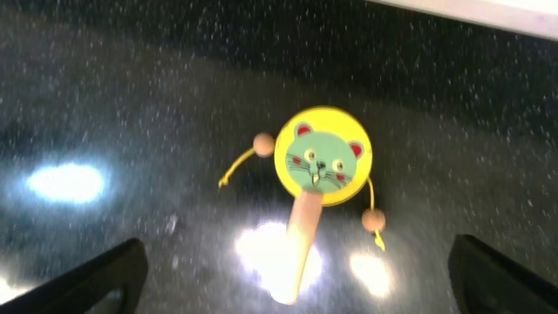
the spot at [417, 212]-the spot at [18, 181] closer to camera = The spot at [417, 212].
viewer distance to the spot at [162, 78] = 0.16 m.
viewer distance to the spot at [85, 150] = 0.17 m.
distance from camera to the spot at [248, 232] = 0.16 m.
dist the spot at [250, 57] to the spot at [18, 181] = 0.16 m.
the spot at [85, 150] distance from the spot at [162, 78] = 0.06 m.
